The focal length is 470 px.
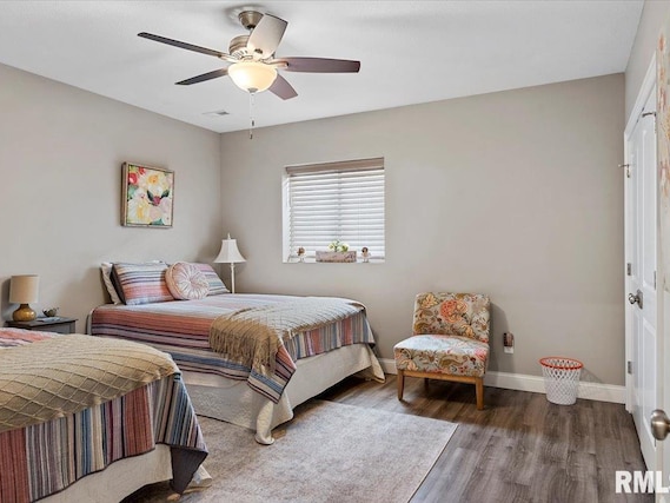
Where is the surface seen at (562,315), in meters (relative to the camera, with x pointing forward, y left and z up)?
(3.80, -1.86, -0.52)

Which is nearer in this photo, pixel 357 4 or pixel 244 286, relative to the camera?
pixel 357 4

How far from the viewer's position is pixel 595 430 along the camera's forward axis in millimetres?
3055

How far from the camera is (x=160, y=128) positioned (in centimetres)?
469

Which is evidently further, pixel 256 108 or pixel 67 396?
pixel 256 108

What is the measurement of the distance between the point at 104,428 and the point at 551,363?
326cm

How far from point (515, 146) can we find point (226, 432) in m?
3.20

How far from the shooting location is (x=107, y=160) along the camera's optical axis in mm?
4177

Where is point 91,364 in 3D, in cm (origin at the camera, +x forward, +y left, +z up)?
(191, 100, -46)

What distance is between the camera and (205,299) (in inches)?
167

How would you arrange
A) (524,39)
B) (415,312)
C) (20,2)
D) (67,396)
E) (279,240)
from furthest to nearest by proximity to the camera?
(279,240)
(415,312)
(524,39)
(20,2)
(67,396)

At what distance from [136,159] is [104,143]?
0.35 meters

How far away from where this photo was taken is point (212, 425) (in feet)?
10.4

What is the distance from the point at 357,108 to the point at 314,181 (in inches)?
37.7

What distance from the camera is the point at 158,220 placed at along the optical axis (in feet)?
15.3

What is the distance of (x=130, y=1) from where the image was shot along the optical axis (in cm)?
255

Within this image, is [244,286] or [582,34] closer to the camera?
[582,34]

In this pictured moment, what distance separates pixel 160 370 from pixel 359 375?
2.53 m

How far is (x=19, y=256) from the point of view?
3497 mm

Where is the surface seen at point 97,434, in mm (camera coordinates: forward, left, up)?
(1893, 969, -743)

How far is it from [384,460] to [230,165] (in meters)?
3.85

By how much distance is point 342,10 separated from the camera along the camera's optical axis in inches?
104

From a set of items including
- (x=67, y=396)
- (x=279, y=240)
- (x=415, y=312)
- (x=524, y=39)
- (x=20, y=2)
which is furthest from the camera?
(x=279, y=240)
